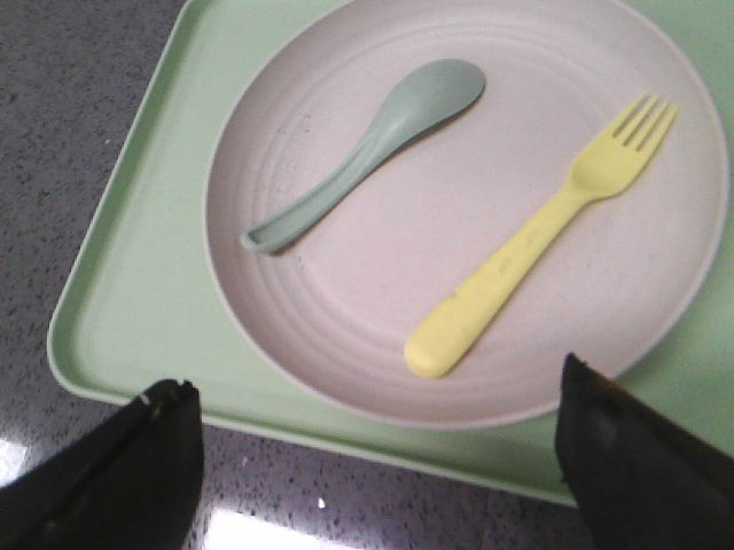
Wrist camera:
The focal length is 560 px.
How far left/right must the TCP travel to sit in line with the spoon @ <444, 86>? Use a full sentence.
Seen from the wrist camera, the spoon @ <444, 86> is offset from the fingertips by 0.036 m to the right.

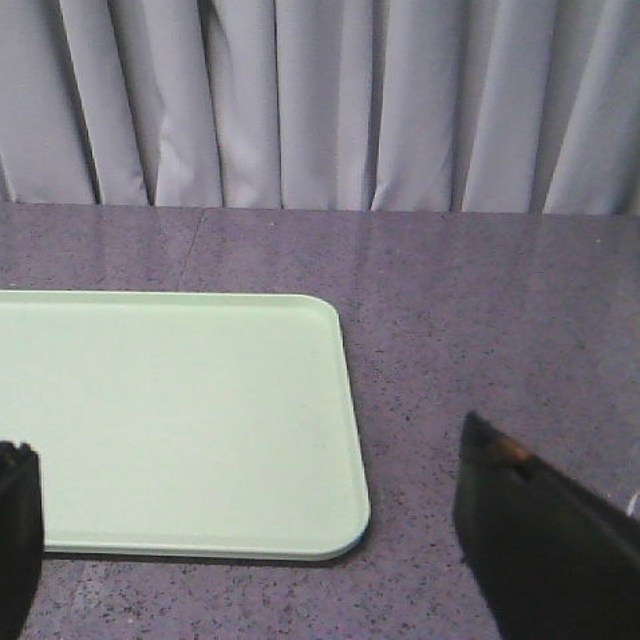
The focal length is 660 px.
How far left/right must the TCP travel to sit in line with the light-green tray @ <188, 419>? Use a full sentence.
Seen from the wrist camera, the light-green tray @ <188, 419> is offset from the fingertips by 0.034 m to the left.

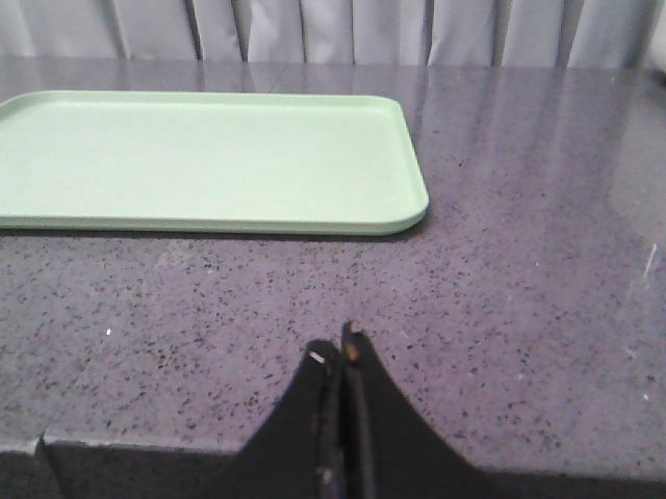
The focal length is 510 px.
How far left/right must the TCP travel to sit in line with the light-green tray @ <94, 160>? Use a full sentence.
Seen from the wrist camera, the light-green tray @ <94, 160> is offset from the fingertips by 0.186 m to the left.

